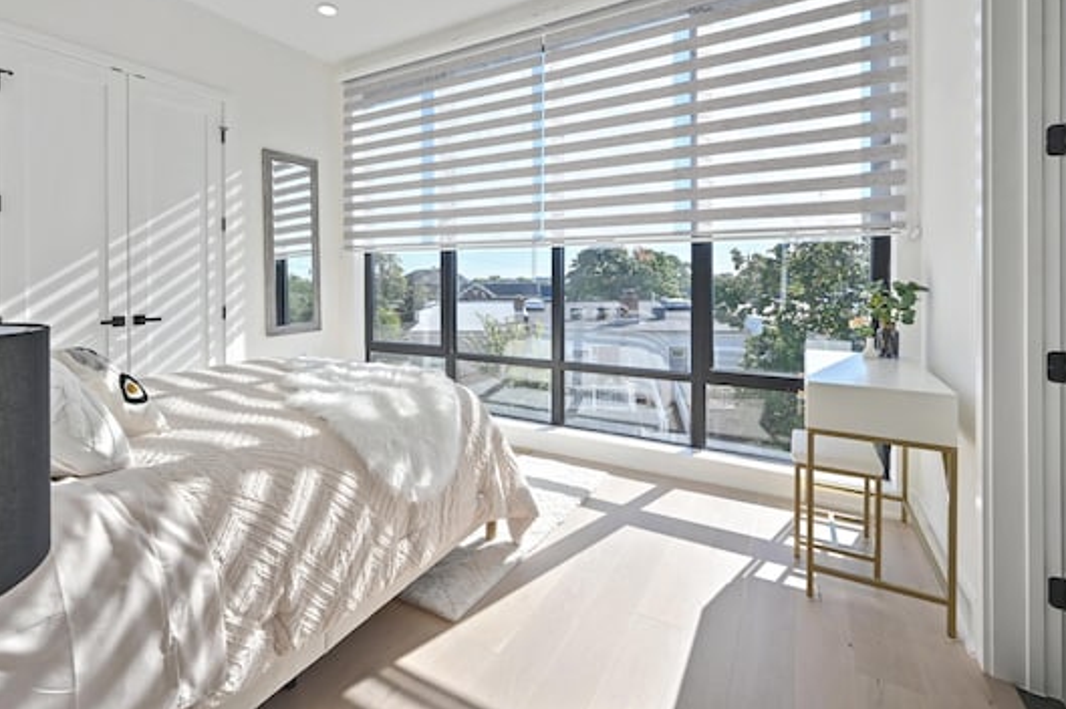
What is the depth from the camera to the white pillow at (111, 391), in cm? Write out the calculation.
Edges: (76, 346), (157, 432)
Physical span parallel to the image plane ≈ 34.7 cm
Apparent span = √((157 − 76)² + (432 − 346)²) = 118 px
Focal length ≈ 570 px
Depth = focal length × physical span ÷ apparent span = 570 × 34.7 ÷ 118 = 167.6 cm
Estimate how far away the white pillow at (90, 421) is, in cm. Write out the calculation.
Edges: (55, 357), (55, 478)
Physical span parallel to the image plane ≈ 28.1 cm
Apparent span = 478 − 357 = 121 px
Depth = focal length × physical span ÷ apparent span = 570 × 28.1 ÷ 121 = 132.4 cm
